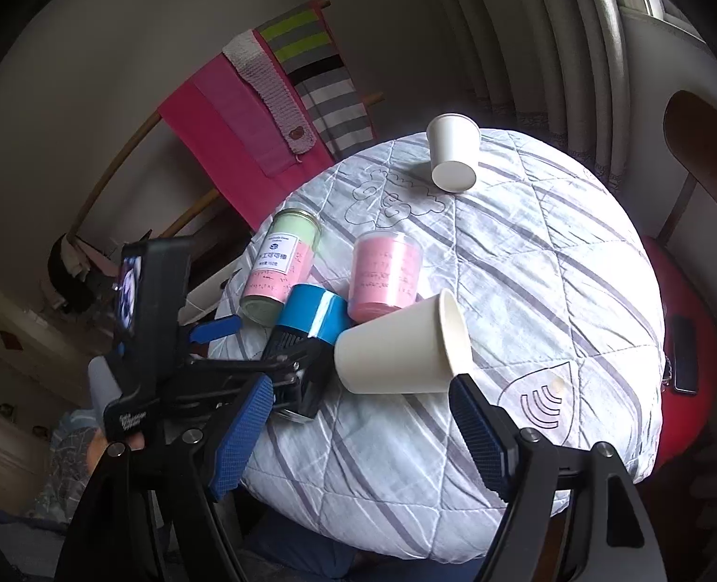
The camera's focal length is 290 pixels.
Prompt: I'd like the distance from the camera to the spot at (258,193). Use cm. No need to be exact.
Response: Approximately 115cm.

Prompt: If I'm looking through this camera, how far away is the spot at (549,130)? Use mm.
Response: Approximately 684mm.

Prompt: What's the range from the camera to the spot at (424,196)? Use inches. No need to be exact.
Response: Approximately 14in.

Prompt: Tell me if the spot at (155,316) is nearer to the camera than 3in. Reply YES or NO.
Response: NO.

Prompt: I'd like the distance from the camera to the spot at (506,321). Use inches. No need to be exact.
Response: Approximately 9in.

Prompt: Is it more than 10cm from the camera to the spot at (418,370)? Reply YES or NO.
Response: YES.

